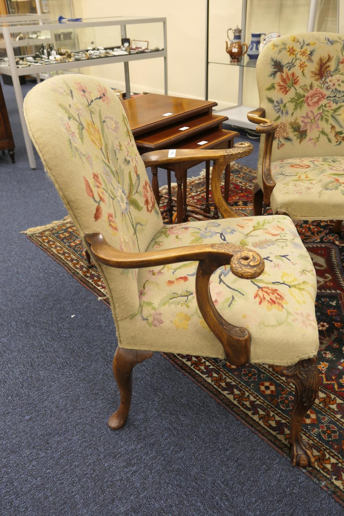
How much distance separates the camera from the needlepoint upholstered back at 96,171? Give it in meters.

Around 1.700 meters.

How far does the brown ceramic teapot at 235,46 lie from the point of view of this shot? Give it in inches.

Approximately 162.8 inches.

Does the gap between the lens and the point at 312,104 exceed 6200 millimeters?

Nope.

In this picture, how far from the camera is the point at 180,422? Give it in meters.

Close to 1.962 meters.

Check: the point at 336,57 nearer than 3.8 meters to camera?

Yep.

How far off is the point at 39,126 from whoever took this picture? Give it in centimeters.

154.6 centimeters, roughly.

